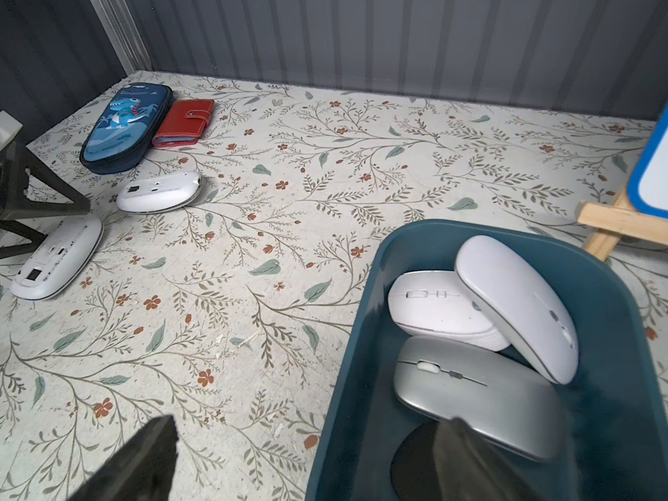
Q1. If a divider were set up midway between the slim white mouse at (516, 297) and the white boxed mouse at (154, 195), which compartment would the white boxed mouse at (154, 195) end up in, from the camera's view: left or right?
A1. left

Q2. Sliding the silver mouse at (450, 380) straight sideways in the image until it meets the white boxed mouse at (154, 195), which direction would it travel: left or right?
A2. left

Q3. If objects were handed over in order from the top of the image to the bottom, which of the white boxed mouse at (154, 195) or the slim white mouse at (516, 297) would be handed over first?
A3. the white boxed mouse

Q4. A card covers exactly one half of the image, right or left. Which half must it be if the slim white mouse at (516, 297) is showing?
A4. left

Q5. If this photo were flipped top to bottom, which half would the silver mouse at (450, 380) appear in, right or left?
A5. right

